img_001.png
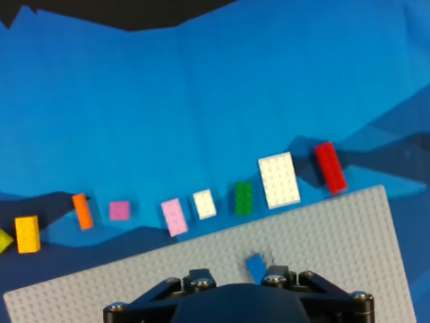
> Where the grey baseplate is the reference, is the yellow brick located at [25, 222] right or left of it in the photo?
left
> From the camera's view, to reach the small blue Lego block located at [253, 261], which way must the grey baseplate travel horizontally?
left
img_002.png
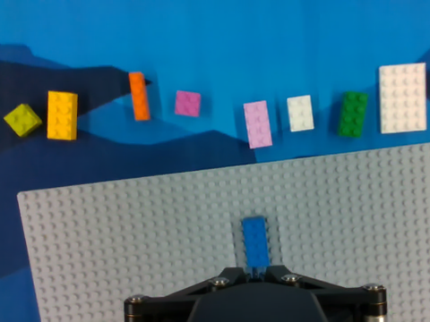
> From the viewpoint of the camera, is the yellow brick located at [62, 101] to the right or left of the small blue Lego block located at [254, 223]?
left
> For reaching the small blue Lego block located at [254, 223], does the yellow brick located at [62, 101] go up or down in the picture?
down
